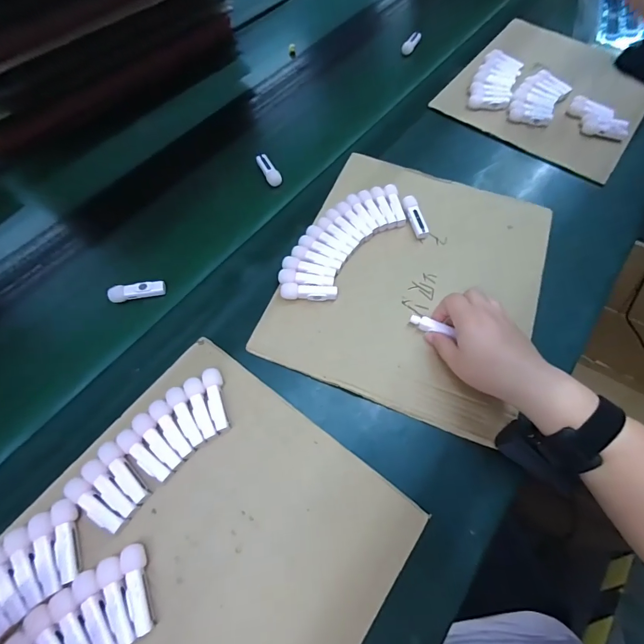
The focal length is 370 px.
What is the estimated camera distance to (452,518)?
34.7 centimetres

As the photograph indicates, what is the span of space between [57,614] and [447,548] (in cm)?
32.5

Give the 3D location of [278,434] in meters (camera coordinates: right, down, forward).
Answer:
(-0.044, 0.113, 0.376)

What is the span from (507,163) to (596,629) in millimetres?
1048

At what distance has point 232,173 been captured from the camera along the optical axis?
565 mm

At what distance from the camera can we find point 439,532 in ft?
1.120

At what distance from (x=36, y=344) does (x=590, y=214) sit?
0.722 metres

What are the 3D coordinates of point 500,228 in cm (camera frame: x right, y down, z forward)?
(23.6, -12.5, 49.8)

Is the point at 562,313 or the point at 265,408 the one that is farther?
the point at 562,313

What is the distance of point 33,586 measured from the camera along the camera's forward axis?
0.301 meters

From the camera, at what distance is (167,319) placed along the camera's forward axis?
1.406 ft

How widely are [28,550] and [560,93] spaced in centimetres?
90.7

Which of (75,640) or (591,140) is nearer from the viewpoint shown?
(75,640)

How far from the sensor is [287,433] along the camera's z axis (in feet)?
1.237

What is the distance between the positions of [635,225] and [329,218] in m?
0.410

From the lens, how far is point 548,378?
0.320m

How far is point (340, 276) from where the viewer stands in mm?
458

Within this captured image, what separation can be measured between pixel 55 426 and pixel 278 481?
238mm

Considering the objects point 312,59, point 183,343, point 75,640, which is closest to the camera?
point 75,640

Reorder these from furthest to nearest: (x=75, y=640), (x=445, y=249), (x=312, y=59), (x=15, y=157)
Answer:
(x=312, y=59)
(x=15, y=157)
(x=445, y=249)
(x=75, y=640)

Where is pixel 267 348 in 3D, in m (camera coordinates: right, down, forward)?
(-0.060, 0.029, 0.416)

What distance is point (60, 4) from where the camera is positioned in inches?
21.35
